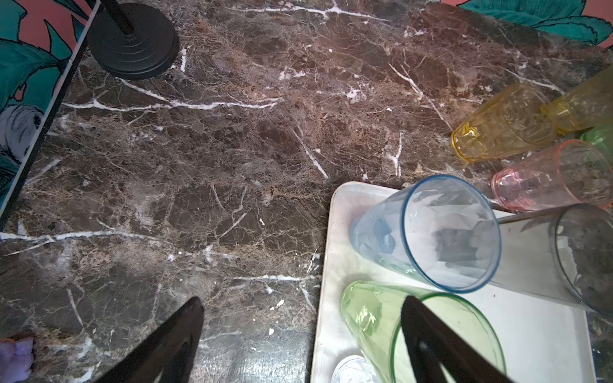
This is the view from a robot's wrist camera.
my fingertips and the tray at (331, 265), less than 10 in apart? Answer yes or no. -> yes
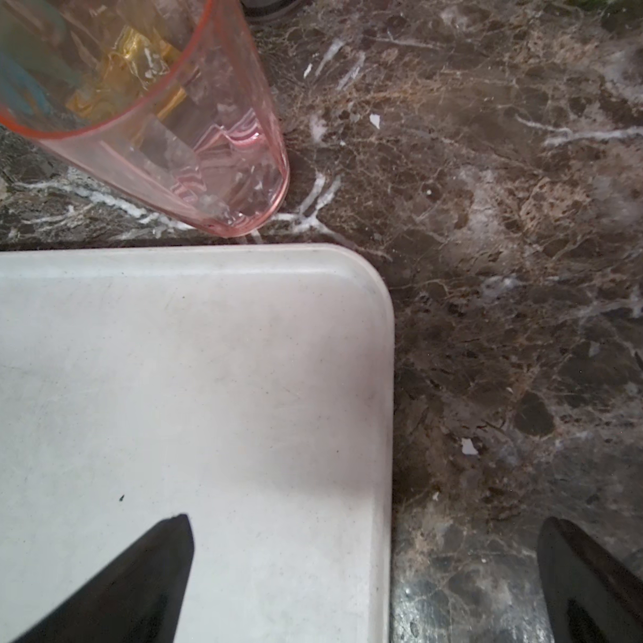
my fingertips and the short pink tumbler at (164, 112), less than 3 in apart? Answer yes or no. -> no
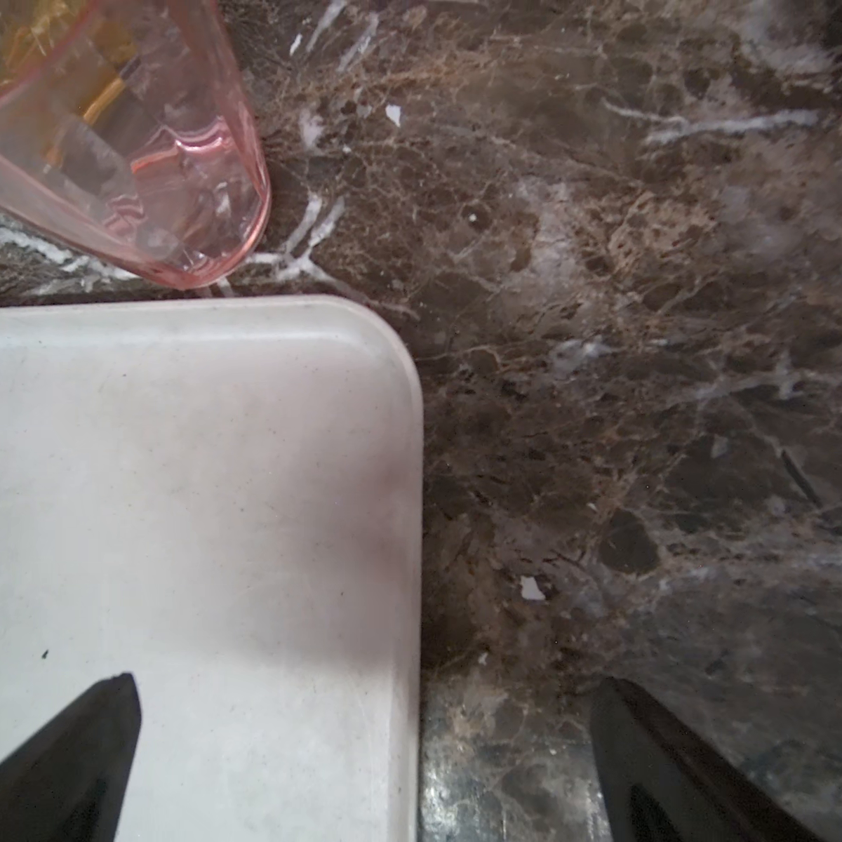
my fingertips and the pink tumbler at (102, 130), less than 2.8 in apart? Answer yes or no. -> no
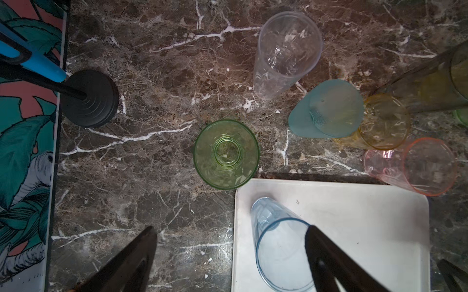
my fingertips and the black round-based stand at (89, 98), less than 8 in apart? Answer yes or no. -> no
